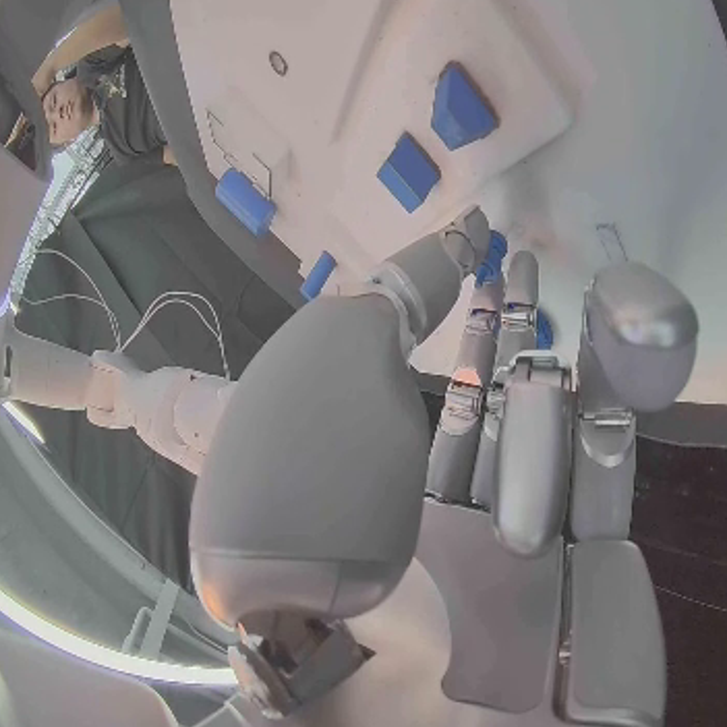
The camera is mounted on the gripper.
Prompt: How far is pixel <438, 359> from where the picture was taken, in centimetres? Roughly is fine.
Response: About 32 centimetres from the camera.

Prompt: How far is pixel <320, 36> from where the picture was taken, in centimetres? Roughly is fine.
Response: About 9 centimetres from the camera.

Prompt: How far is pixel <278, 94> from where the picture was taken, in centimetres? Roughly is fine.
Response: About 13 centimetres from the camera.

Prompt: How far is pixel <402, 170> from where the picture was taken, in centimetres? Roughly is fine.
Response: About 10 centimetres from the camera.

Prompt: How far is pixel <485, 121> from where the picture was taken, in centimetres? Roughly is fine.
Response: About 7 centimetres from the camera.

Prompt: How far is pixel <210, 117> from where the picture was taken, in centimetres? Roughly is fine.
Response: About 17 centimetres from the camera.

